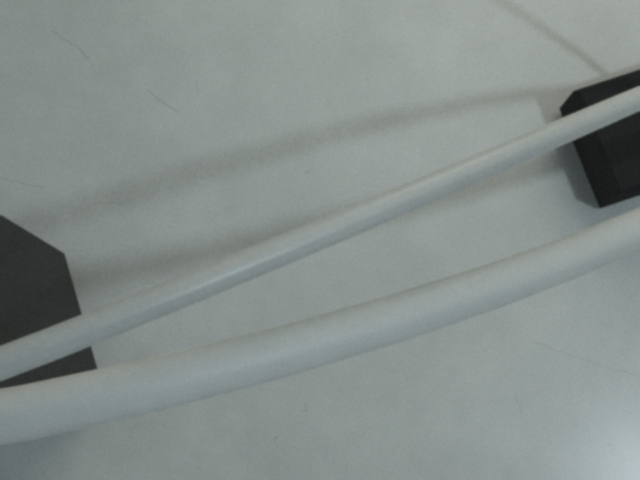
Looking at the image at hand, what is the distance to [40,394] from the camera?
0.147 metres

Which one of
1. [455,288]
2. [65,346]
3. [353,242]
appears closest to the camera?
[65,346]

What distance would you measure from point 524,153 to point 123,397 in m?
0.088

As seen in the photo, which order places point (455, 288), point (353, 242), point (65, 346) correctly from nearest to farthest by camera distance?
point (65, 346) → point (455, 288) → point (353, 242)

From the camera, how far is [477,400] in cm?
38.7

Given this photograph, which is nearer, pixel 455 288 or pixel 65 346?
pixel 65 346

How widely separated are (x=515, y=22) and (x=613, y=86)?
0.202 feet

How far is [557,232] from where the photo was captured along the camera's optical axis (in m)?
0.401

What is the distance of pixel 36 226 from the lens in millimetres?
401

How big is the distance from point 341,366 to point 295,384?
2.2cm

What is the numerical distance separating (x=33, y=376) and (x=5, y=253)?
45 millimetres

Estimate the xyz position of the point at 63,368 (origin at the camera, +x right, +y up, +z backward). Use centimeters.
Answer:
(-9.7, -4.9, -33.3)

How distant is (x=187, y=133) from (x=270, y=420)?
137 millimetres

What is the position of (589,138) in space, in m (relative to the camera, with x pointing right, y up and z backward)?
(0.118, 0.044, -0.387)

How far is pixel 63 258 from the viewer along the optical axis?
39.2 cm

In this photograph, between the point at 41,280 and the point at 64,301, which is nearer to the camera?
the point at 41,280

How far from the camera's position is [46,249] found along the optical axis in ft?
1.203

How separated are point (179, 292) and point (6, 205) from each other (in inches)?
11.37

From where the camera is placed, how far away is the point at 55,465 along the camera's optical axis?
0.382 m

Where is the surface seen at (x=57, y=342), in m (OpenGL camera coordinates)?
(-0.041, -0.016, -0.137)

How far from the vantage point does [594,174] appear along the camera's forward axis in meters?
0.394

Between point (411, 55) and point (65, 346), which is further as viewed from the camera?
point (411, 55)

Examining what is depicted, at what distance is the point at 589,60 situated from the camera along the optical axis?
16.40 inches
